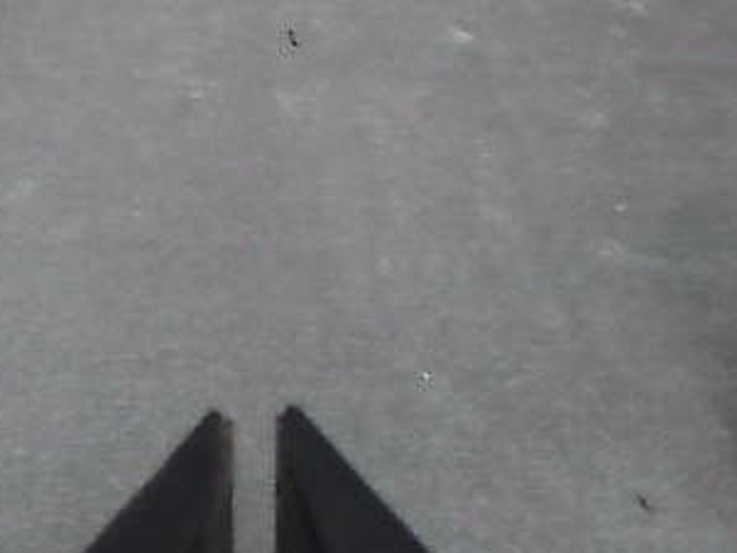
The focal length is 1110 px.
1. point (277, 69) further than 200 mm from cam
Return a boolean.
True
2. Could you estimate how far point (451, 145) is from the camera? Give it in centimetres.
About 41.7 cm.
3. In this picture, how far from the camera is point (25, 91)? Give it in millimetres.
About 410 mm.
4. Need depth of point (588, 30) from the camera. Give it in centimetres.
About 51.5 cm.
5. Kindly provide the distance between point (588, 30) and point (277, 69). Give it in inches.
About 6.1 in.
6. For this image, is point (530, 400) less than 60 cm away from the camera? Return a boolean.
True
